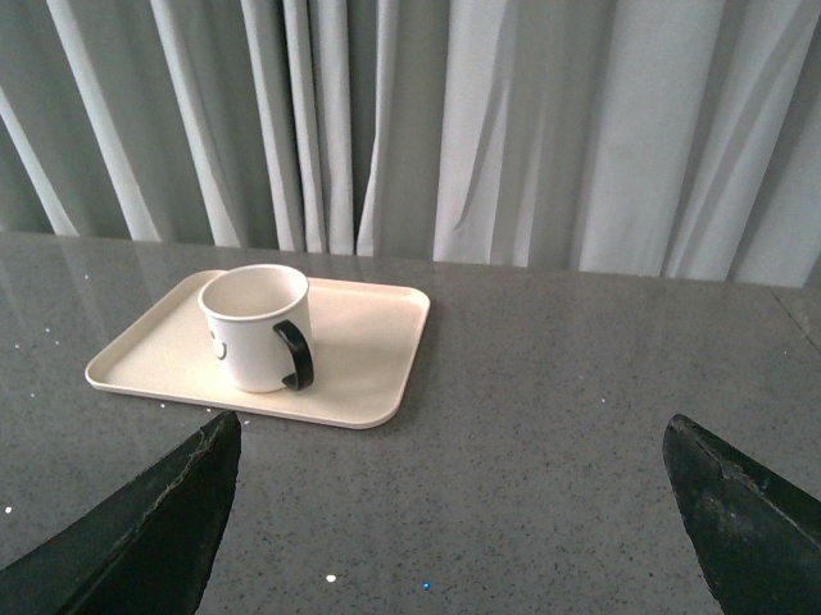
**Question:** Test item: indicate whether the mug is located left or right of the gripper.
**Answer:** left

